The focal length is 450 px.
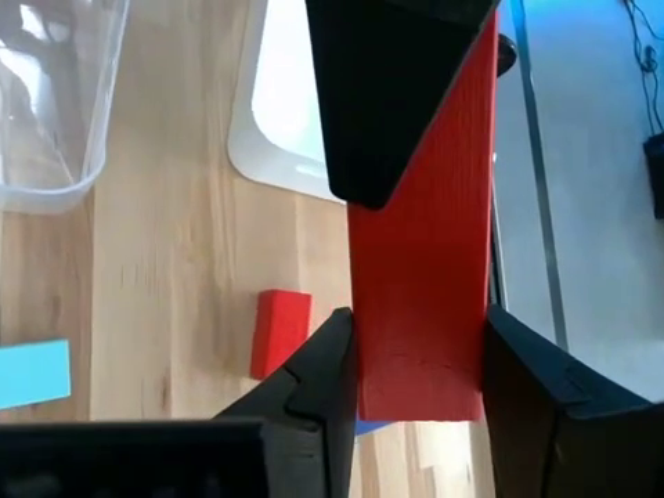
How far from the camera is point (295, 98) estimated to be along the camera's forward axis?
0.37 metres

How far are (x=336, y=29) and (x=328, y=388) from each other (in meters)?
0.05

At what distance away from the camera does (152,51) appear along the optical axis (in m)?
0.32

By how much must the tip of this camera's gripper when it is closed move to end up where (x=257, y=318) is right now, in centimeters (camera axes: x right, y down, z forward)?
(-7.2, 3.0, 21.5)

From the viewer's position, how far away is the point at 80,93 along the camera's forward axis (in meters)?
0.30

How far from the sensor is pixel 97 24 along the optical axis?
0.31 m

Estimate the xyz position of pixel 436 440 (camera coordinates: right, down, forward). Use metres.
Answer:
(0.091, 0.166, 0.381)

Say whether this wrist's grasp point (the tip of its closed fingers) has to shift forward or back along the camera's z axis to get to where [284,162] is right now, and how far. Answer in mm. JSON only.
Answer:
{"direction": "forward", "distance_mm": 185}

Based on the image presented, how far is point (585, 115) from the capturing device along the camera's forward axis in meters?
2.23

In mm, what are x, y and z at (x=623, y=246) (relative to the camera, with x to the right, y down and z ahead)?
(1513, -10, 2191)

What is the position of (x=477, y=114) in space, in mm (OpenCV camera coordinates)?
(26, -24, 78)

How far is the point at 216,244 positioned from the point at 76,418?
13.2 centimetres

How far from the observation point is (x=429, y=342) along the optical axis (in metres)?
0.09

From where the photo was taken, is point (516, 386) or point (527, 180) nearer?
point (516, 386)

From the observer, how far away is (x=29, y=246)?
0.27m

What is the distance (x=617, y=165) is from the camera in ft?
7.56

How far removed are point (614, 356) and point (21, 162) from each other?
7.761 ft

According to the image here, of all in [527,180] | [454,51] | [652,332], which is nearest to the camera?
[454,51]

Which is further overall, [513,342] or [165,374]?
[165,374]

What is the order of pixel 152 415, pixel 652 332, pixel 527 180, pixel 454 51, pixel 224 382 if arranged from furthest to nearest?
pixel 652 332 > pixel 527 180 > pixel 224 382 > pixel 152 415 > pixel 454 51

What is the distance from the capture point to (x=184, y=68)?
33.2 centimetres

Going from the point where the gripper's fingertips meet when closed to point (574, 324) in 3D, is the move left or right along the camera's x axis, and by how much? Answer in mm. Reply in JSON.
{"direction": "right", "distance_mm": 1058}

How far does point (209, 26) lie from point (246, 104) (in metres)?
0.11

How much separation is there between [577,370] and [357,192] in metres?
0.05

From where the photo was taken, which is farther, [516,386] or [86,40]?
[86,40]

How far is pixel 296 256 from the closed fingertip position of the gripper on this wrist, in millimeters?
246

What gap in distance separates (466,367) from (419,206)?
1.41 inches
